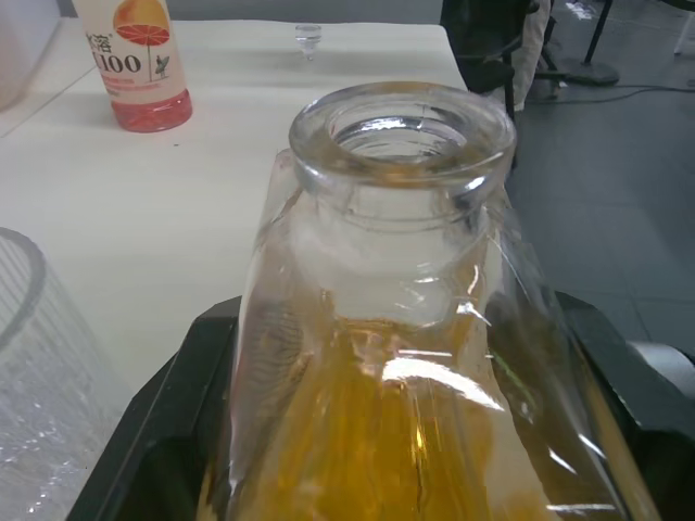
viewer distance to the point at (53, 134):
13.9 inches.
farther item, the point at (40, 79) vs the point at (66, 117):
The point at (40, 79).
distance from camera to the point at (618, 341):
2.6 inches.
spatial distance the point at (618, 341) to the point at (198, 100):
16.3 inches.
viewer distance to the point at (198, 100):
15.7 inches.
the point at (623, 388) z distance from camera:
2.3 inches.
